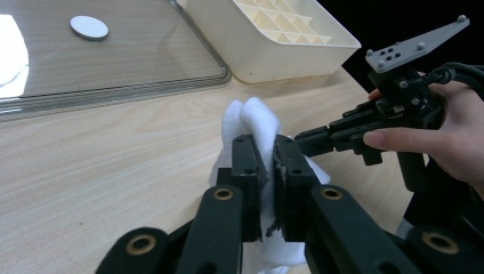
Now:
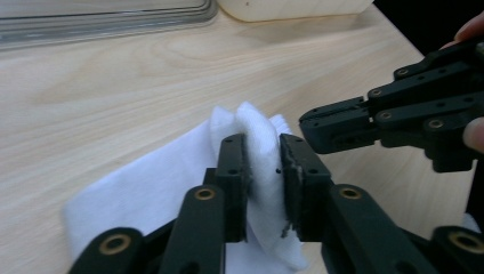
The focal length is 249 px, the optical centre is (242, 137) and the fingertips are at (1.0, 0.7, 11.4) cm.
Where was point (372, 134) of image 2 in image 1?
[330, 144]
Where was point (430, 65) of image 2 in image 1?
[358, 110]
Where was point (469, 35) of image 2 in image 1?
[373, 97]
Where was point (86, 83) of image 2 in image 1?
[161, 121]
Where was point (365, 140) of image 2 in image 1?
[328, 147]
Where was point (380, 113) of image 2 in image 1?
[333, 133]
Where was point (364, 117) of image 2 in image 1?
[326, 135]
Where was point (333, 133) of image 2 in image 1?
[311, 144]
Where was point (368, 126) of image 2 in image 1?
[328, 140]
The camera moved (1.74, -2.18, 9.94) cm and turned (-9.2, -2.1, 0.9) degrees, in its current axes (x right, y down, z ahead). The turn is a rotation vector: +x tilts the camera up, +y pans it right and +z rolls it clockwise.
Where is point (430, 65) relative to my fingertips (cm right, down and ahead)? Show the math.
In image 1: (358, 110)
Lens distortion: small
With the camera's turn undone = (358, 110) rotated by (9.2, 2.1, -0.9) degrees = (372, 66)
Shift in x = 372 - 430 = -58 px
Pixels from centre = 372 - 242 = 130 px
Depth = (focal length * move right - pixels from centre * move ahead) / shift = (249 * 1.74 - 130 * 9.94) / (-58) = (433.26 - 1292.2) / (-58) = -858.94 / (-58) = 14.8 cm
Right of the camera ≈ 11.4 cm
Down from the camera ≈ -4.3 cm
From the fingertips = (right, down, depth) - fingertips = (11.4, -4.3, 14.8) - (1.0, 0.7, 11.4) = (10.4, -5.0, 3.4) cm
Would the fingertips close on that exact spot? no
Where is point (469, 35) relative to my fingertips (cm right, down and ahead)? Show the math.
In image 1: (373, 97)
Lens distortion: small
With the camera's turn undone = (373, 97) rotated by (9.2, 2.1, -0.9) degrees = (390, 51)
Shift in x = 390 - 469 = -79 px
Pixels from centre = 390 - 242 = 148 px
Depth = (focal length * move right - pixels from centre * move ahead) / shift = (249 * 1.74 - 148 * 9.94) / (-79) = (433.26 - 1471.12) / (-79) = -1037.86 / (-79) = 13.1 cm
Right of the camera ≈ 12.1 cm
Down from the camera ≈ -5.4 cm
From the fingertips = (right, down, depth) - fingertips = (12.1, -5.4, 13.1) - (1.0, 0.7, 11.4) = (11.1, -6.1, 1.7) cm
Would the fingertips close on that exact spot? no
